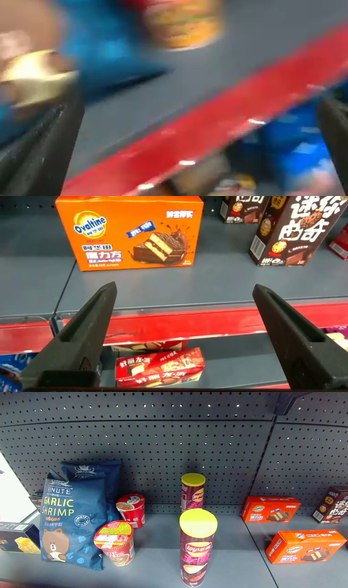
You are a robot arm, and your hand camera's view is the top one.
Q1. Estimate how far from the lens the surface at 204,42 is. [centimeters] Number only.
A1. 30.3

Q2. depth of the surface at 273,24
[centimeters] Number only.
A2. 30.2

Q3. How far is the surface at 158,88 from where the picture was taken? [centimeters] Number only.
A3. 27.7

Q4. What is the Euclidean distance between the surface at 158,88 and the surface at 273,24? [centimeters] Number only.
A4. 13.2

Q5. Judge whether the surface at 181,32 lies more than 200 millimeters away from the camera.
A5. yes

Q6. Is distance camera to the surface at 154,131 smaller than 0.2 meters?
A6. no

